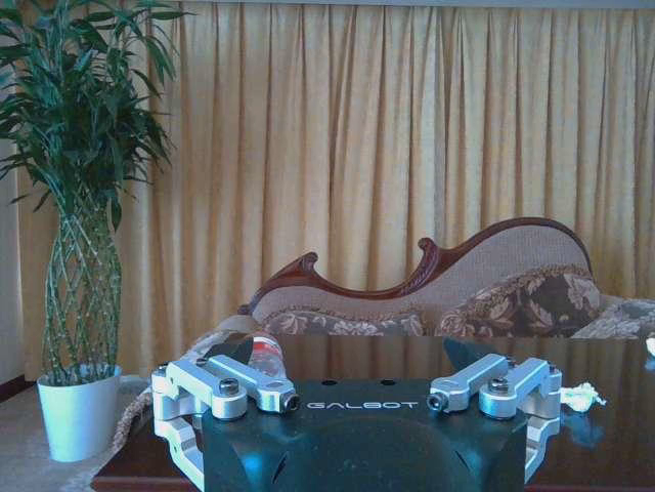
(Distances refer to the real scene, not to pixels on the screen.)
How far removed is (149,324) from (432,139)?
80.84 inches

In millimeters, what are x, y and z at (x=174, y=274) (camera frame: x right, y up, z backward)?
(-942, -141, -2439)

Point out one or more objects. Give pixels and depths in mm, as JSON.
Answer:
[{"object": "bottle", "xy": [264, 358], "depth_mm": 455}]

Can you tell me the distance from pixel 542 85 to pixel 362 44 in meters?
1.138

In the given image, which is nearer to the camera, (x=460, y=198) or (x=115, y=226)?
(x=115, y=226)

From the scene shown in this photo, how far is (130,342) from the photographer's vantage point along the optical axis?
2.473m

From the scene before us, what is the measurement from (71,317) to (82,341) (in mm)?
127

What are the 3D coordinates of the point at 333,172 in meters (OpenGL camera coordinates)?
(0.020, 0.477, -2.465)

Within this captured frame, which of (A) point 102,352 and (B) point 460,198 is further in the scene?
(B) point 460,198

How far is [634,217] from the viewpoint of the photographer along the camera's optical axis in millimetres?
2459

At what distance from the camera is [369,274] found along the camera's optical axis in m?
2.501

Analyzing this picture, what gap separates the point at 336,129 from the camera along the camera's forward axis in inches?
96.56

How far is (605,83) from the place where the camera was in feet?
8.126

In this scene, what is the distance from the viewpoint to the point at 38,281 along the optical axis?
2441mm

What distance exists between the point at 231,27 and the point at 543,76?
1.929 meters

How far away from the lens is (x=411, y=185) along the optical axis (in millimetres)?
2456

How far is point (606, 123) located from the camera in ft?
8.166

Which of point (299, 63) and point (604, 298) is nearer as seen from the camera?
point (604, 298)
